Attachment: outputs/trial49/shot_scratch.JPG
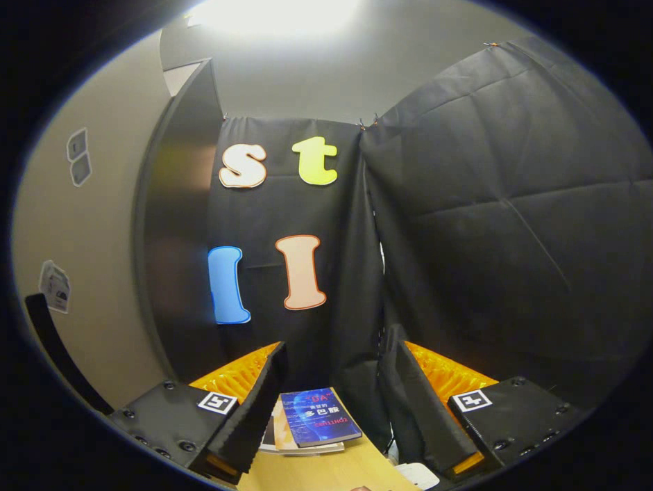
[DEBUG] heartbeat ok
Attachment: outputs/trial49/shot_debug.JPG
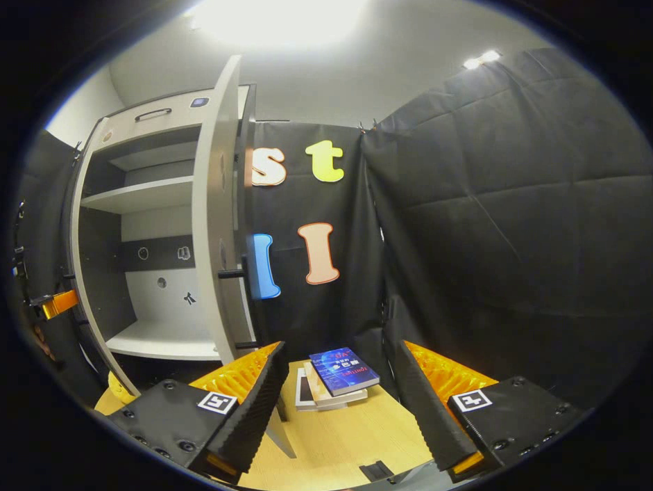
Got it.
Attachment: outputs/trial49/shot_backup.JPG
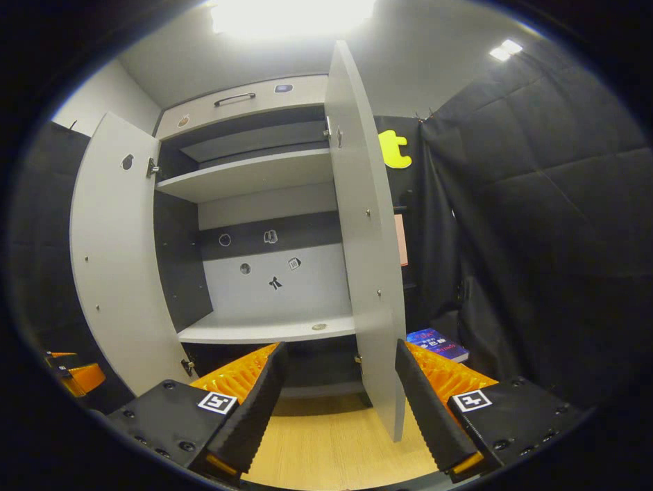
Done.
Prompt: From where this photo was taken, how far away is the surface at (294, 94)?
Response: 43.9 cm.

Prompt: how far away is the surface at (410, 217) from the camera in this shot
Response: 105.4 cm.

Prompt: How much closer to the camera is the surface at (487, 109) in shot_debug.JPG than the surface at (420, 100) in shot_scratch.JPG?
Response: 14.5 cm.

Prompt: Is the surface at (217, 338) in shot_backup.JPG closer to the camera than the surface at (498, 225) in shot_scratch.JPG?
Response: Nope.

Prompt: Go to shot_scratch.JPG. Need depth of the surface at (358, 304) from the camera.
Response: 89.3 cm.

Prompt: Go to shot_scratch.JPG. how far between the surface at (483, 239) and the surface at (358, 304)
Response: 60.6 cm.

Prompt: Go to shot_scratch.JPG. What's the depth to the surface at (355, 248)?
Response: 92.2 cm.

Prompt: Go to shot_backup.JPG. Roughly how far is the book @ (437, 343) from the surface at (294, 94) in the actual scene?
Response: 98.6 cm.

